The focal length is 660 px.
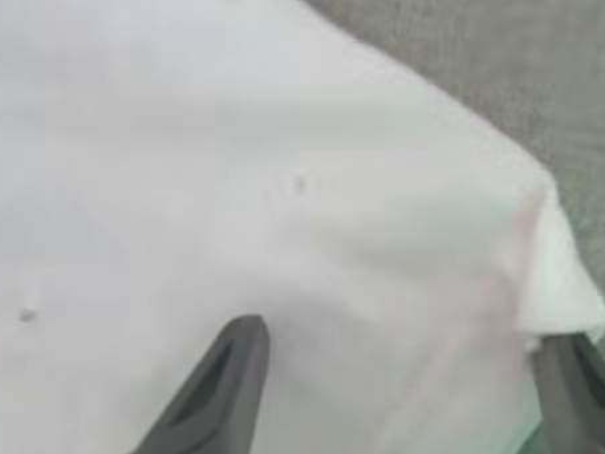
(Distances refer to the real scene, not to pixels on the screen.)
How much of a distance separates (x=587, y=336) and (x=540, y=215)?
2.0 centimetres

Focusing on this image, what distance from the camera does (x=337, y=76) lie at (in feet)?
0.35

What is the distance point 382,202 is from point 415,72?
27 millimetres

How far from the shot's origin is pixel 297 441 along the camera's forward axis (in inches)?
4.03

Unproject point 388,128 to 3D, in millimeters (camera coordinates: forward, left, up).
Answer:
(105, -14, 16)

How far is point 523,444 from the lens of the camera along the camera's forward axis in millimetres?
97

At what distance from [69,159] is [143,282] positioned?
0.03 m

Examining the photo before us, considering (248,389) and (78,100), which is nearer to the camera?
(248,389)

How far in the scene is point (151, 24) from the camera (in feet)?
0.38

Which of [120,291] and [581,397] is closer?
[581,397]

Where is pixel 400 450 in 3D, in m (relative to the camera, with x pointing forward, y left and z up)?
(0.099, -0.015, -0.034)

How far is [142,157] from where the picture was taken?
0.369 ft

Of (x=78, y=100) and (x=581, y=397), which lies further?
(x=78, y=100)

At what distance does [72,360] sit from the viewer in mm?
109

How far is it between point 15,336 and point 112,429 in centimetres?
2.2

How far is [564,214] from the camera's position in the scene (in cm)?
10.4

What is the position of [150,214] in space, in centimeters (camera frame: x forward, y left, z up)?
(11.1, 2.5, 0.2)

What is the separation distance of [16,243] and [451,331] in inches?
2.85

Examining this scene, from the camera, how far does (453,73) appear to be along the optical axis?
11.3 centimetres

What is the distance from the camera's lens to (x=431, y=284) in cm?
10.1

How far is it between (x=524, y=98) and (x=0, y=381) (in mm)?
98
